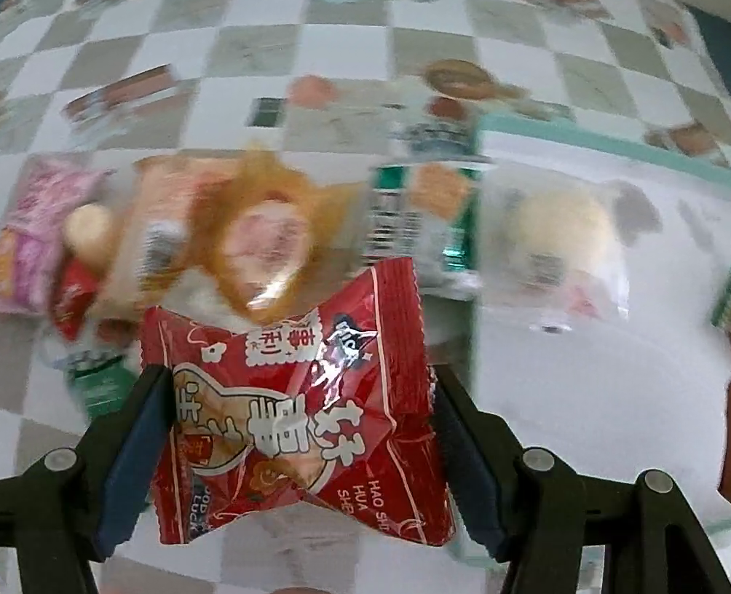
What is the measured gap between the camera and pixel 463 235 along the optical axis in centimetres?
19.9

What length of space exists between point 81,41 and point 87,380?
0.312 metres

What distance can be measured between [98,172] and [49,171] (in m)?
0.035

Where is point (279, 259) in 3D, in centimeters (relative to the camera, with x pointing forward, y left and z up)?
(19.6, 3.8, 1.7)

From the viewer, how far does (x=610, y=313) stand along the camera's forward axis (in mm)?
210

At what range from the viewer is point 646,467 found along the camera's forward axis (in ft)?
0.680

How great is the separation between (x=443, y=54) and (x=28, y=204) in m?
0.296

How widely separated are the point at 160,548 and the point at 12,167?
11.31 inches

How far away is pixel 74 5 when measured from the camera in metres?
0.308

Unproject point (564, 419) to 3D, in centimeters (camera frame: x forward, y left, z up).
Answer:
(21.5, -10.7, -6.5)

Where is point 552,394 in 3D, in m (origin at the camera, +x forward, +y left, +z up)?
(0.218, -0.100, -0.052)

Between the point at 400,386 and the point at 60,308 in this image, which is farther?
the point at 60,308

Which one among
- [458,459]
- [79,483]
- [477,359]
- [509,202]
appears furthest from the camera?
[509,202]

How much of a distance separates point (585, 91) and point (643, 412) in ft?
0.749

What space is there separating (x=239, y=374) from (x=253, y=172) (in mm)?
136

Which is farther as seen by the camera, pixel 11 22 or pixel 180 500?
pixel 11 22

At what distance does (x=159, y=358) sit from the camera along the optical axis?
10.3 centimetres

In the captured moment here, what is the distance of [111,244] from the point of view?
20.7 cm

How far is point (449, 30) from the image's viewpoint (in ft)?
0.974

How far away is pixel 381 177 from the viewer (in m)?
0.223

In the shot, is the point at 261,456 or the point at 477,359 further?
the point at 477,359

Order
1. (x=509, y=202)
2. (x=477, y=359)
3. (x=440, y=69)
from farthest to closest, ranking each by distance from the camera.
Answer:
(x=440, y=69), (x=509, y=202), (x=477, y=359)

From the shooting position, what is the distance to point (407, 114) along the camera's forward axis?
0.881 ft
